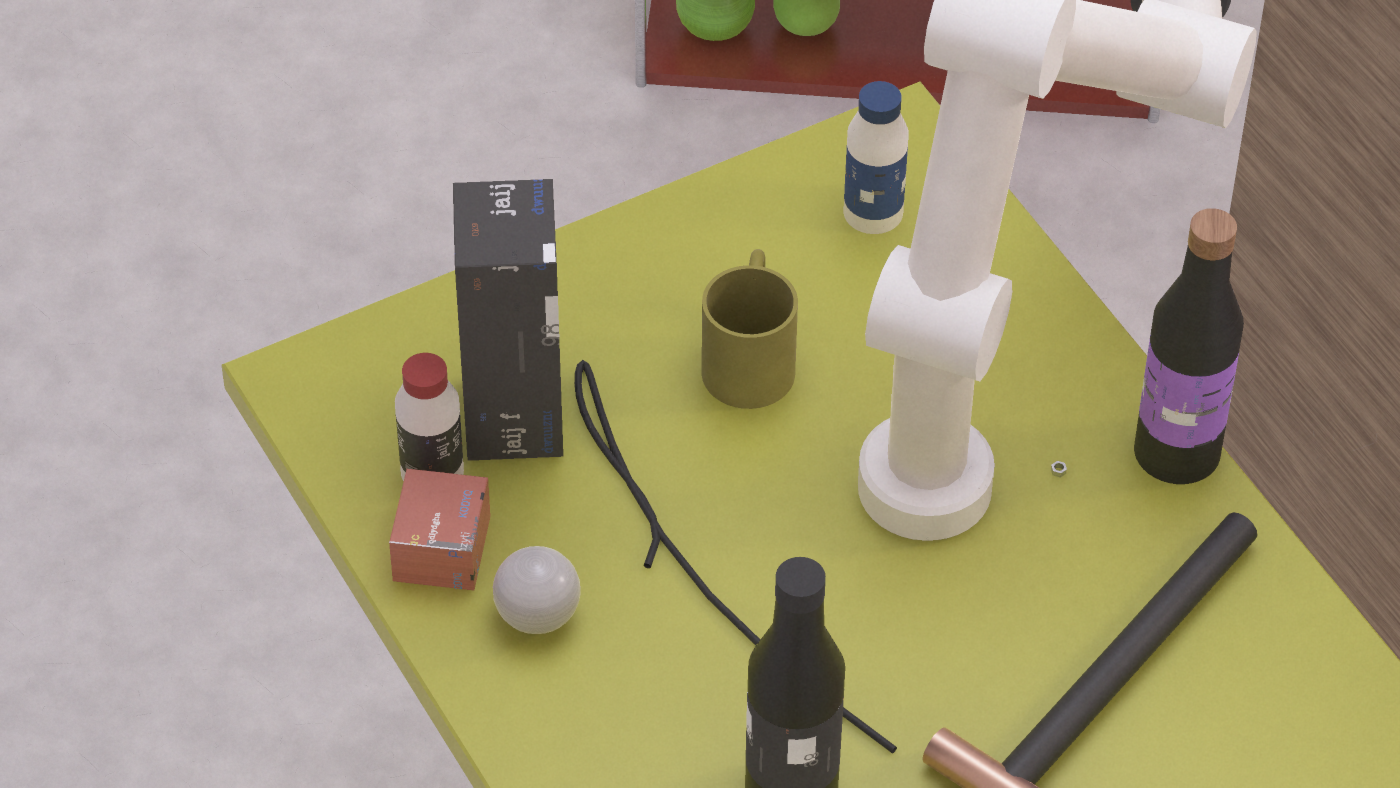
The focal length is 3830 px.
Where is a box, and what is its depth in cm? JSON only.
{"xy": [508, 318], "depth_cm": 252.2}
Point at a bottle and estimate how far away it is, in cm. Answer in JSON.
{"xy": [1192, 359], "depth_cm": 252.4}
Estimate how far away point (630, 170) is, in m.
3.917
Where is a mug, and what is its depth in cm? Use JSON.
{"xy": [749, 335], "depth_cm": 260.9}
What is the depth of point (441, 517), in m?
2.547
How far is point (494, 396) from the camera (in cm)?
258.3
